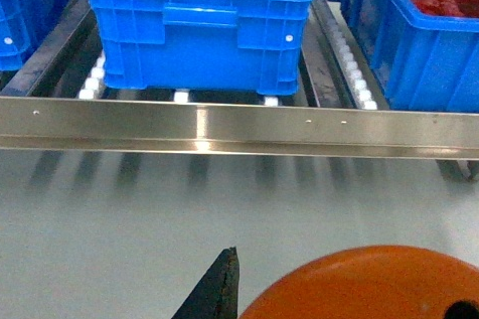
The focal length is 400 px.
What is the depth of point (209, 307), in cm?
8.0
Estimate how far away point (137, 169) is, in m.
0.952
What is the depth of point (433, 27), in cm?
56.5
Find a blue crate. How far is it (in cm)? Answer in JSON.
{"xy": [199, 7], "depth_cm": 56.1}
